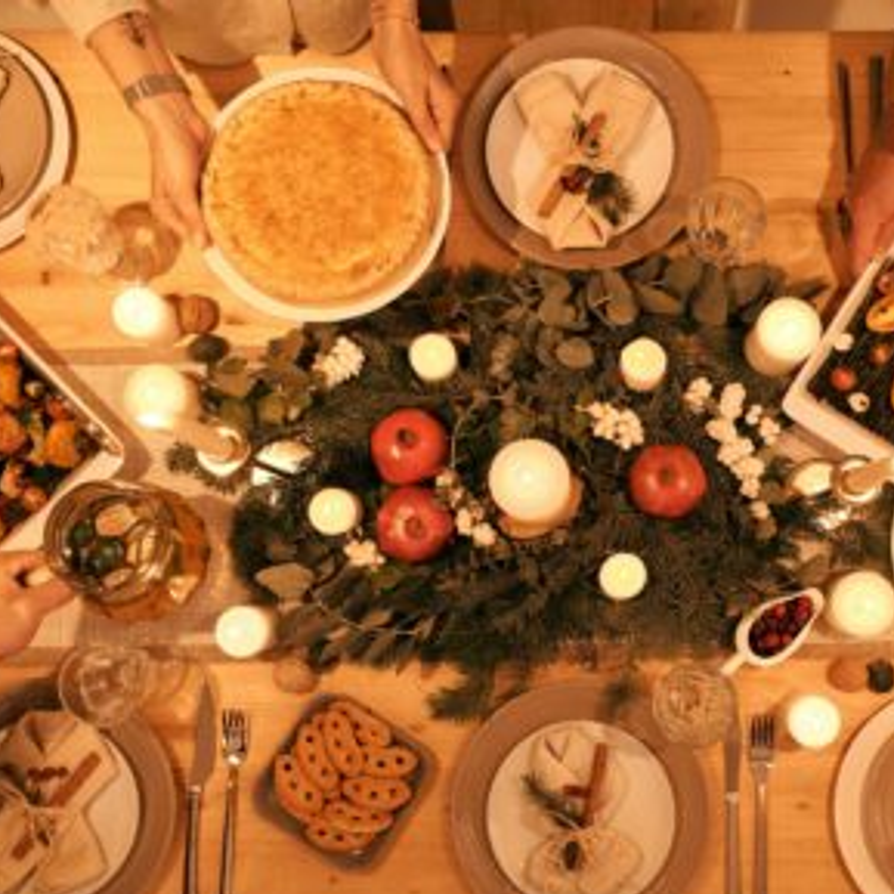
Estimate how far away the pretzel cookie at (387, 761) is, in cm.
133.8
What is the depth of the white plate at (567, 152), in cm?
150.7
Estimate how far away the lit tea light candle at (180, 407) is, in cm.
135.5
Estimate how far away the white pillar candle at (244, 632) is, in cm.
133.6
